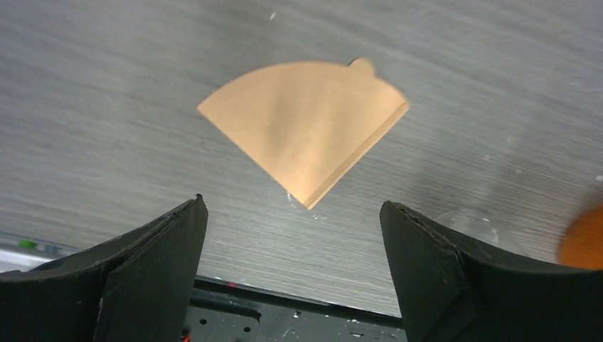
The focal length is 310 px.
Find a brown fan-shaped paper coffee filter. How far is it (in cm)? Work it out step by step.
Position in the image: (302, 128)
Edges: (253, 159), (345, 65)
Apparent size = sqrt((345 - 253)^2 + (159 - 65)^2) = 132 px
Real size ≈ 9.8 cm
Depth = focal length * real size / apparent size = 310 * 9.8 / 132 = 23.0 cm
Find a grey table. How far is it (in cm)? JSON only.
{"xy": [107, 107], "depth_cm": 21.8}
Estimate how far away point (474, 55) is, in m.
0.229
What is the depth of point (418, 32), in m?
0.220
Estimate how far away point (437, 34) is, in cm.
22.2
